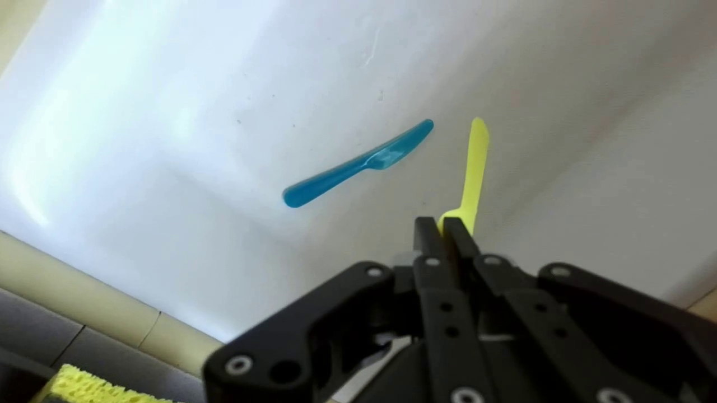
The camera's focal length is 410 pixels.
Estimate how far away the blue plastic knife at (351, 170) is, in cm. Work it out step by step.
Real span ~ 16.9 cm
Opposite edges: (285, 203), (429, 132)
Apparent span = sqrt((429 - 285)**2 + (203 - 132)**2) = 161 px
Depth = focal length * real span / apparent span = 410 * 16.9 / 161 = 43.0 cm
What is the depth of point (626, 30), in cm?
41.6
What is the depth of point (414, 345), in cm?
9.5
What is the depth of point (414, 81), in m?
0.40
